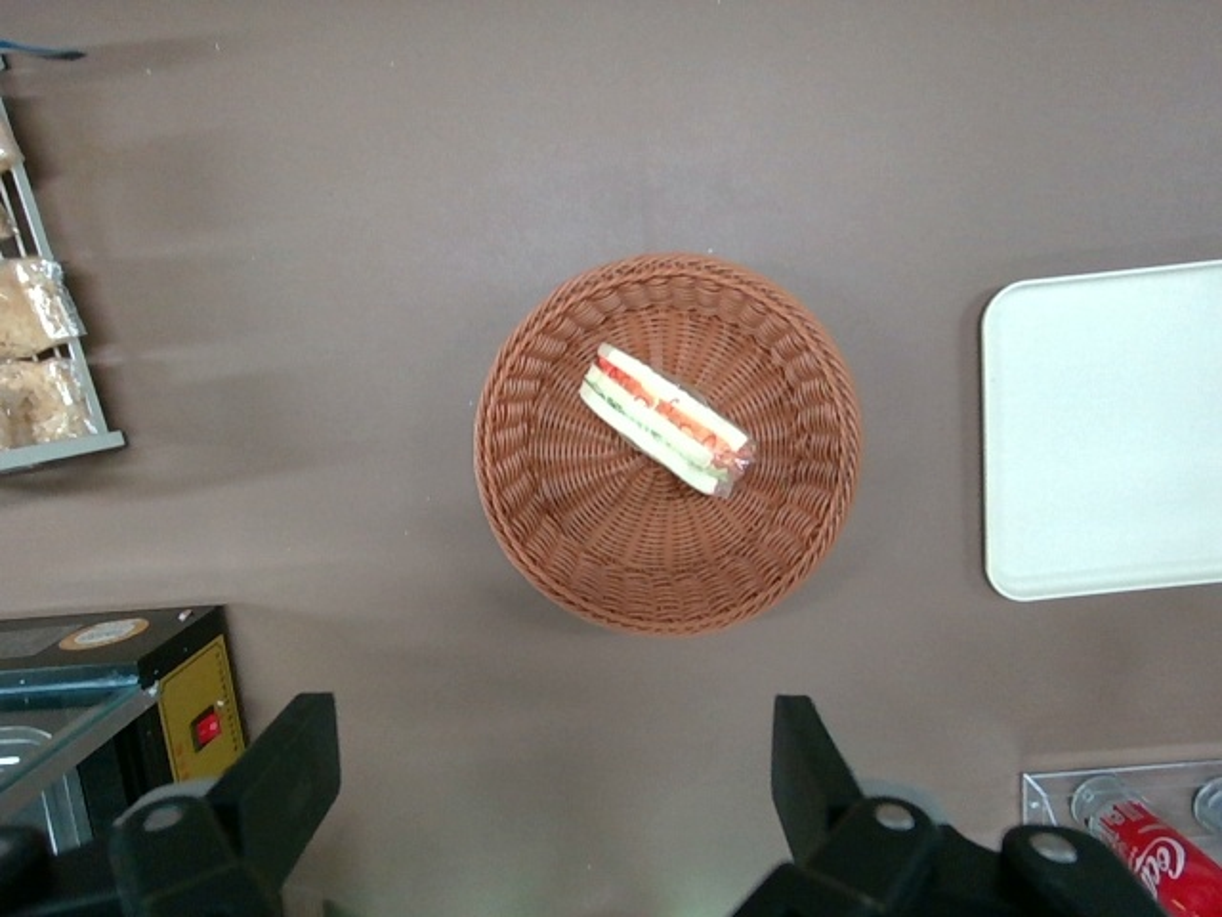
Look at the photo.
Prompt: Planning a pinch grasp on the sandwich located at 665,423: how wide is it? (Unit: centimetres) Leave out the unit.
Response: 5.3

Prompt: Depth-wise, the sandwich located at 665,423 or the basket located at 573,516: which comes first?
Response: sandwich

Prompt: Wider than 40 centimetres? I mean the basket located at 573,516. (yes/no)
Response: No.

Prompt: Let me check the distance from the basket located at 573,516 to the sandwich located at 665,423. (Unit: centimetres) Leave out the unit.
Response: 14.1

